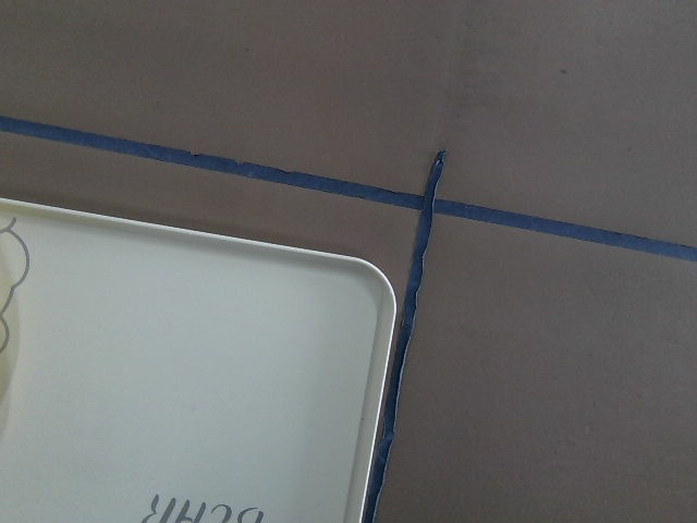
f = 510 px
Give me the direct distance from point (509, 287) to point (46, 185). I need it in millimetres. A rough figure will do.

328

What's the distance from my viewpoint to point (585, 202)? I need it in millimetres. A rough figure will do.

360

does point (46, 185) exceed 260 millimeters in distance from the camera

Yes.

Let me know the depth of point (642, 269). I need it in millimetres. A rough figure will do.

361

